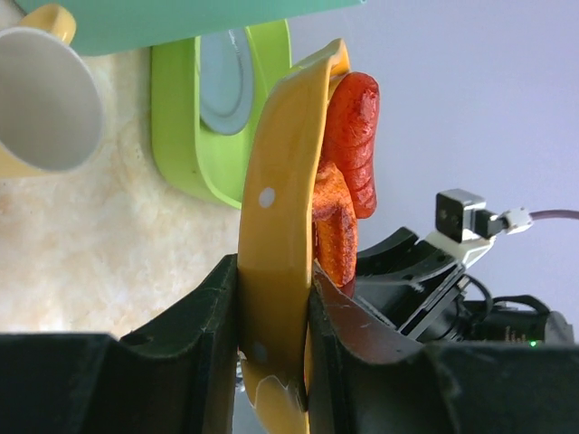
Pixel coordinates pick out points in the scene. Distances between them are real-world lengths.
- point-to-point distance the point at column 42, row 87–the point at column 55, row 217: 0.123 meters.
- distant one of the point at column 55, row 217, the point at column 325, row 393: The point at column 55, row 217.
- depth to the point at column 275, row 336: 0.114 meters.
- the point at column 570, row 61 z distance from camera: 0.632 meters.
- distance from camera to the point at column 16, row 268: 0.291 meters.
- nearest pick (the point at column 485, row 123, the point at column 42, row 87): The point at column 42, row 87.
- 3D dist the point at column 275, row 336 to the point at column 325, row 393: 0.038 meters.
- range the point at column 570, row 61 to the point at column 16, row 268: 0.791 meters.
